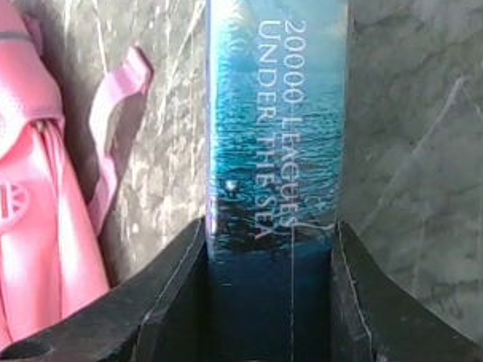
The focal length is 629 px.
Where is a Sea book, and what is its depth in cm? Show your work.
Position in the image: (269, 16)
Endpoints: (208, 202), (336, 202)
Size in the image = 336 - 208 = 128 px
Physical size ~ 2.3 cm
Depth = focal length * physical size / size in the image = 629 * 2.3 / 128 = 11.3 cm
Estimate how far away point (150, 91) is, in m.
0.354
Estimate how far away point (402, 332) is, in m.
0.079
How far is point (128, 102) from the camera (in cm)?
36.9
